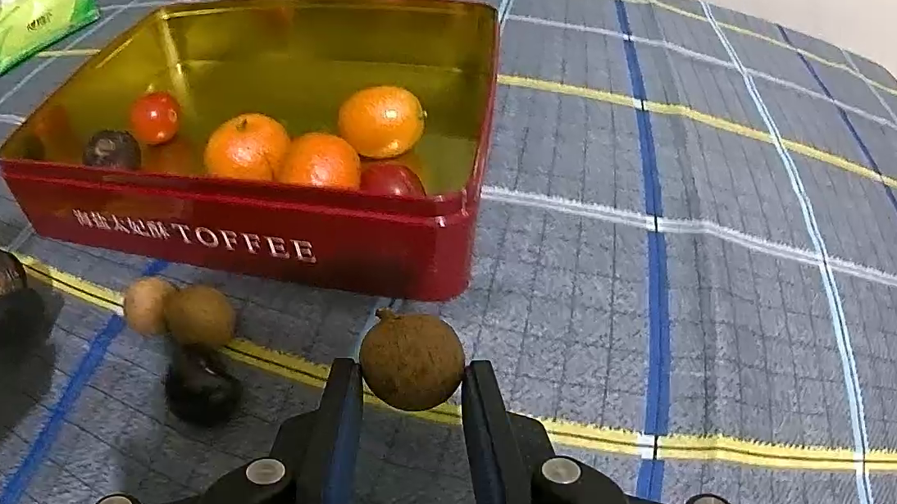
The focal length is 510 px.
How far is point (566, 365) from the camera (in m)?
0.17
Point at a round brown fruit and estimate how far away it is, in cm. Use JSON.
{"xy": [412, 360], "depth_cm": 11.1}
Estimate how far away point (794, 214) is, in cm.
21.9
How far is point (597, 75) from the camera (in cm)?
30.7
